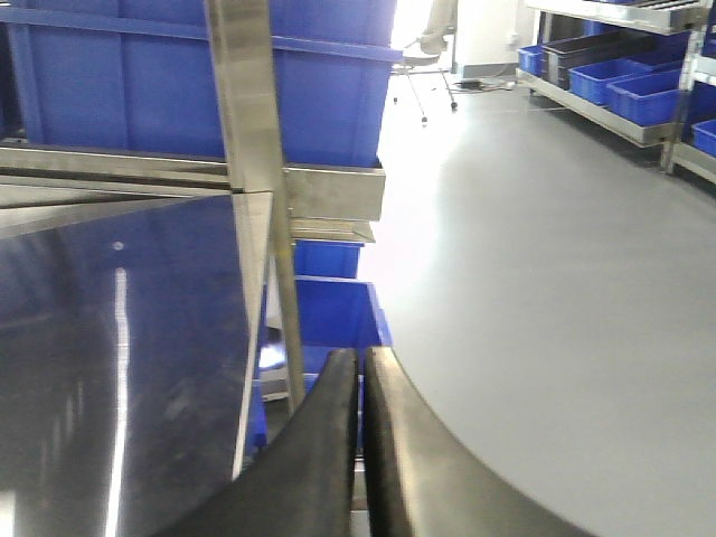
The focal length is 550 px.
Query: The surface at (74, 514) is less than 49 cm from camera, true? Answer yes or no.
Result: yes
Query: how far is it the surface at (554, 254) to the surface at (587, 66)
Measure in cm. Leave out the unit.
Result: 199.6
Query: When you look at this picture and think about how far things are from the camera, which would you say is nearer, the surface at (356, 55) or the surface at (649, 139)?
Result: surface at (356, 55)
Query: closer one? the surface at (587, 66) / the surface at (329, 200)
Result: surface at (329, 200)
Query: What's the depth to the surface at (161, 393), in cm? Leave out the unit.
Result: 34.9
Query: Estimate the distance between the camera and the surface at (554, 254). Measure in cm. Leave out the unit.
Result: 212.1
